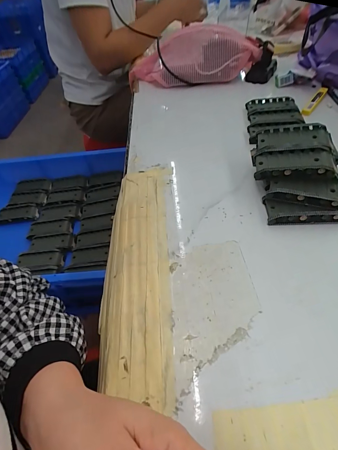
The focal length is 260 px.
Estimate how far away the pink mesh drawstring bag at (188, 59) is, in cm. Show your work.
Edge pixels: (130, 70), (260, 57)
True size ≈ 31.1 cm
Apparent size = √((260 − 130)² + (70 − 57)²) = 131 px
Depth = focal length × true size / apparent size = 260 × 31.1 / 131 = 61.7 cm
